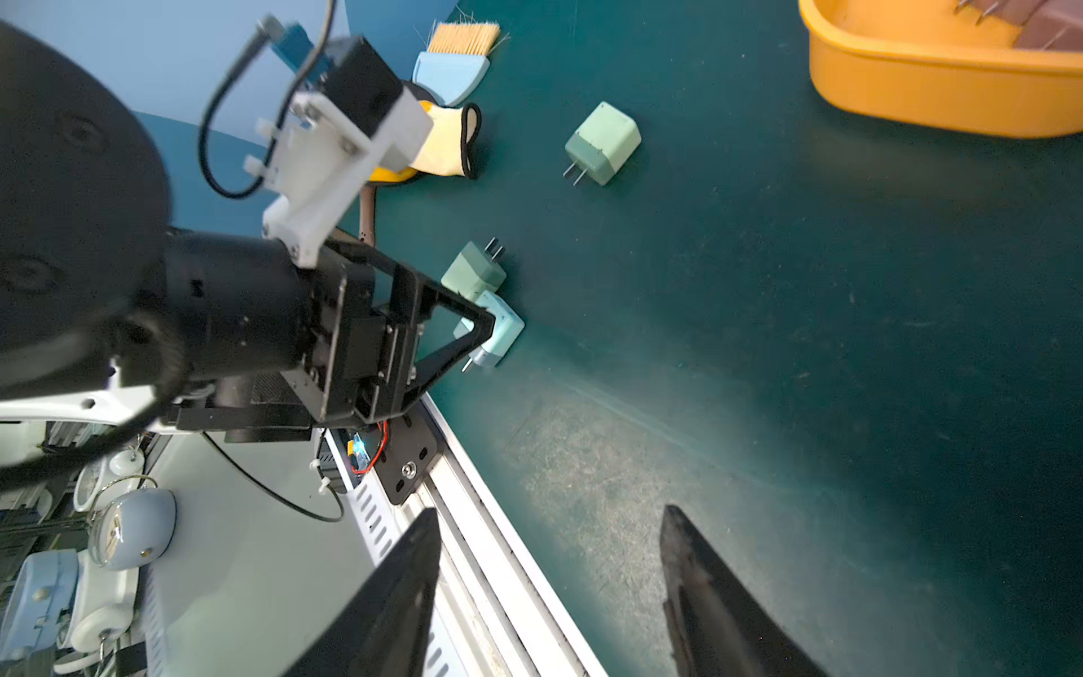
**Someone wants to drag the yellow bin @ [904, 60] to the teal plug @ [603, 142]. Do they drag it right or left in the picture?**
left

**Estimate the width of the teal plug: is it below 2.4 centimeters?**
No

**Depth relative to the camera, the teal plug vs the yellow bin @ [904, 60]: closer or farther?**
farther

